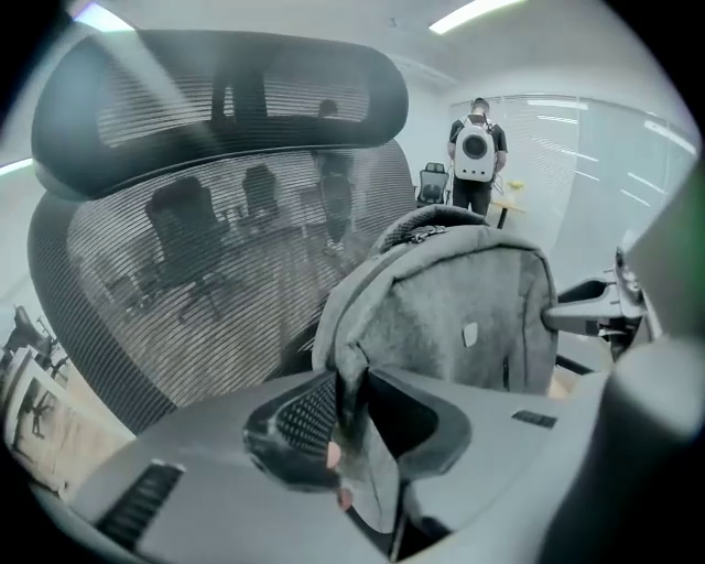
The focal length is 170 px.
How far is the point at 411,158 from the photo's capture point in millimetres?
2484

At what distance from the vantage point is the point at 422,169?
2603mm

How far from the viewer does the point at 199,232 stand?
0.13 m

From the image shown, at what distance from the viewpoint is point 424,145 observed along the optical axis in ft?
7.78

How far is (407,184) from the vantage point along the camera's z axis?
26.4cm

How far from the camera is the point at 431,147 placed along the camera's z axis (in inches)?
93.90
